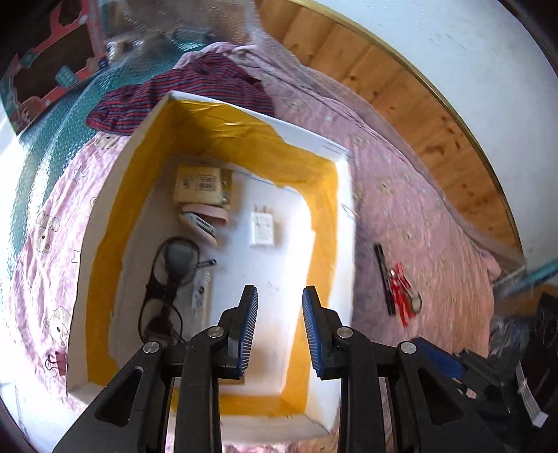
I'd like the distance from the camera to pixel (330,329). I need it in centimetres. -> The camera sees pixel (330,329) at a depth of 9 cm.
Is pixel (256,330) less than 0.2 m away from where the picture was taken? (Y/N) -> N
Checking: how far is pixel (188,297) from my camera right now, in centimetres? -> Measured from the camera, pixel (188,297) is 23 cm away.
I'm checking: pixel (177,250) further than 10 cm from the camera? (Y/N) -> Y
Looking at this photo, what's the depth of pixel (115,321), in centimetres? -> Pixel (115,321) is at a depth of 18 cm.
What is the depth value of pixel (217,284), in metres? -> In this image, the depth of pixel (217,284) is roughly 0.25 m.
